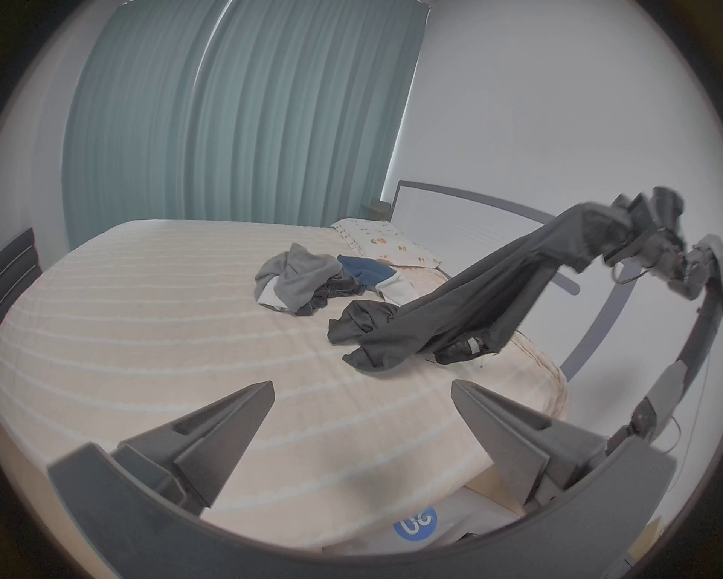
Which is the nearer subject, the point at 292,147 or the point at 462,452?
the point at 462,452

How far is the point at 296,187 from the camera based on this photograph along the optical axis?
4.685 feet

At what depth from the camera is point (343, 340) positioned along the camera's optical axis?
1.424 feet

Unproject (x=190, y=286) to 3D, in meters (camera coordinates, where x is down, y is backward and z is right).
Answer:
(-0.009, -0.468, -0.507)

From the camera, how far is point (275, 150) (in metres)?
1.22

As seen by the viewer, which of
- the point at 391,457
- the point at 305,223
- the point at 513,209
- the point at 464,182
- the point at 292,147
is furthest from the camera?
the point at 305,223

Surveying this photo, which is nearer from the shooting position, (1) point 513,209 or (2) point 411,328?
(2) point 411,328

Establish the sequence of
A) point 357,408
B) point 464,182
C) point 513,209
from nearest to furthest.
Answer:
point 357,408, point 513,209, point 464,182

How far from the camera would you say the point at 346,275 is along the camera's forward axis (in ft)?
1.92

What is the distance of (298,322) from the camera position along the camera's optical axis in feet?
1.55

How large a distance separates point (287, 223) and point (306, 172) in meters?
0.45

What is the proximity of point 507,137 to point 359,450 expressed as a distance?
3.843ft

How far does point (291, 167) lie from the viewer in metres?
1.33

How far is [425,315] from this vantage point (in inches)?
12.12

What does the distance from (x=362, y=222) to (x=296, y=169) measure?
71.5cm

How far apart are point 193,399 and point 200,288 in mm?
357

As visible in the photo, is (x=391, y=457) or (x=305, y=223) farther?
(x=305, y=223)

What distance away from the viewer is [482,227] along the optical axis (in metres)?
0.76

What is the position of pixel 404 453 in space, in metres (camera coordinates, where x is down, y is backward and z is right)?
(0.259, -0.248, 0.069)

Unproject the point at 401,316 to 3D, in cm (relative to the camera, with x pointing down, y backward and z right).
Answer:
(5.0, -34.5, 7.4)

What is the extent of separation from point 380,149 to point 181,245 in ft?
5.38

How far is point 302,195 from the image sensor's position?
4.869 ft

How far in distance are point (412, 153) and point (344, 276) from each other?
1.26 m
